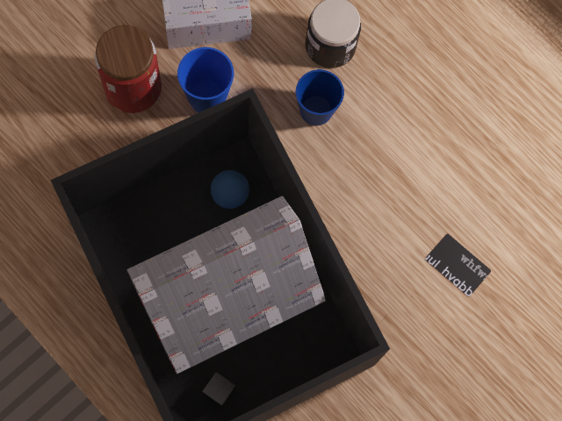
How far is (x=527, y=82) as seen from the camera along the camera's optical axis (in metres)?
1.716

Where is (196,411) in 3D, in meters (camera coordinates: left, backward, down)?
(0.120, -1.560, 0.284)

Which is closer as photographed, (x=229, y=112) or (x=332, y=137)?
(x=229, y=112)

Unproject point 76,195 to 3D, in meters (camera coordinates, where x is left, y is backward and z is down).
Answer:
(0.285, -1.542, -0.021)

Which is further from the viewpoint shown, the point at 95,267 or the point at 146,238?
the point at 146,238

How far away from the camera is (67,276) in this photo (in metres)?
1.607

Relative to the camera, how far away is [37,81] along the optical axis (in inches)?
66.34

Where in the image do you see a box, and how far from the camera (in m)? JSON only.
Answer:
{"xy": [228, 283], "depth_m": 1.387}

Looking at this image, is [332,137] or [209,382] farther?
[332,137]

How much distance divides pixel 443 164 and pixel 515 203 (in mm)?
122

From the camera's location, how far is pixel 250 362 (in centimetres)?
158.1

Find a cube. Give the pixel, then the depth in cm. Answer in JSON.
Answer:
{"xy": [219, 389], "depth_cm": 153.6}

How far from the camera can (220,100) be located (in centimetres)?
162.0

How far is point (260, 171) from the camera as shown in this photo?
5.438 feet

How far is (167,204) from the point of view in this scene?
5.375ft

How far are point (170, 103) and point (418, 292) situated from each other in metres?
0.471

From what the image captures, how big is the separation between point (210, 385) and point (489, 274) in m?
0.443

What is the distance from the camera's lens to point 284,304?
1444 mm

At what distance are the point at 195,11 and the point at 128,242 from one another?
0.357 metres
